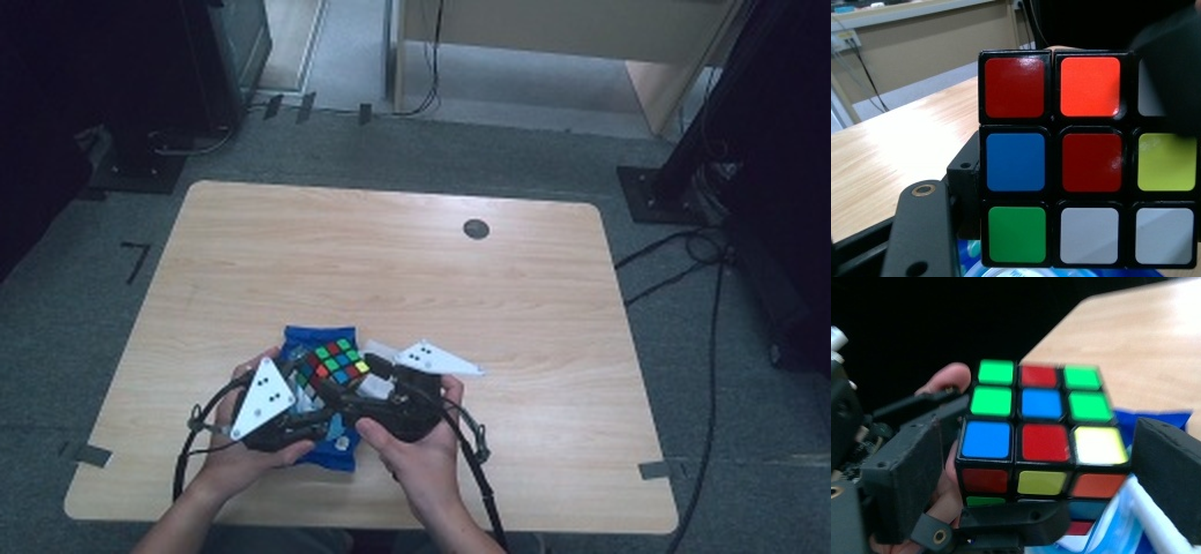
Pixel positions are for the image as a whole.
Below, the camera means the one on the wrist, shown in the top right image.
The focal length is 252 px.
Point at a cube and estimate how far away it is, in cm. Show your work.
Location: (1089, 168)
Opposite edges: (980, 158), (1199, 159)
Apparent span = sqrt((1199 - 980)^2 + (159 - 158)^2) = 219 px
Real span ≈ 5.8 cm
Depth = focal length * real span / apparent span = 252 * 5.8 / 219 = 6.7 cm
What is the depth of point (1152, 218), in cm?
6.6
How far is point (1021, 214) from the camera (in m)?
0.069
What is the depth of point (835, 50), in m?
1.179
